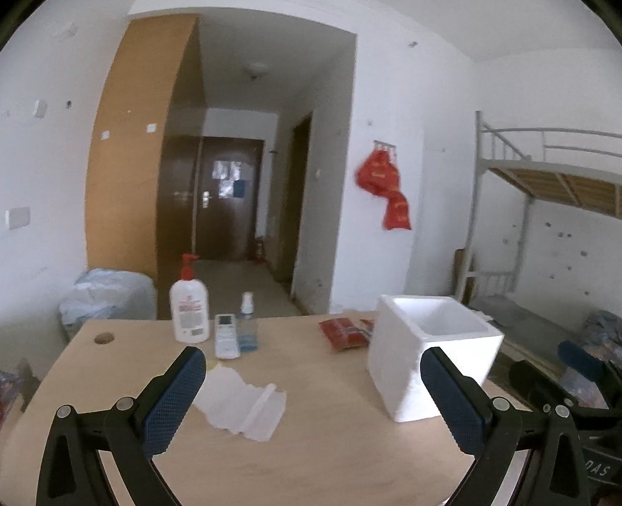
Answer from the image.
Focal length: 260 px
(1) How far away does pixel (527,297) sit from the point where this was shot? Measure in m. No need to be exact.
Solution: 1.69 m.
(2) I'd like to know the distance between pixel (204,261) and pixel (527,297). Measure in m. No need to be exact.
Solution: 4.29 m.
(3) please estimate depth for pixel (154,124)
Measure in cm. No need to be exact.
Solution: 131 cm.
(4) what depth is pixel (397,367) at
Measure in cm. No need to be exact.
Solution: 35 cm.
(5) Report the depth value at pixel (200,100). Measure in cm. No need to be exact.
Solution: 265 cm.
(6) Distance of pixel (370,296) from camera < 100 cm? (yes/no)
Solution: No.
